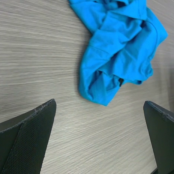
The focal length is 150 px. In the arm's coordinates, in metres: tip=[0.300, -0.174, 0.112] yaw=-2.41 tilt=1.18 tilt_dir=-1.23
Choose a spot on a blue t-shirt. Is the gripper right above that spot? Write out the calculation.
Blue t-shirt: pixel (119, 46)
Spot straight below the gripper: (57, 103)
Gap right in the image ≈ 0.096 m
Gap up in the image ≈ 0.105 m
Image right, in the arm's axes = (cos(yaw), sin(yaw)) = (cos(-2.41), sin(-2.41)) = (-0.744, -0.668)
Image up, in the arm's axes = (-sin(yaw), cos(yaw)) = (0.668, -0.744)
Move = gap right × image right + gap up × image up = 0.096 × (-0.744, -0.668) + 0.105 × (0.668, -0.744) = (-0.001, -0.142) m
New position = tip + move = (0.300, -0.174) + (-0.001, -0.142) = (0.299, -0.316) m
Length of the move = √((-0.001)² + (-0.142)²) = 0.142 m
Lined up (within 0.02 m)? 0.142 ≥ 0.02, so no
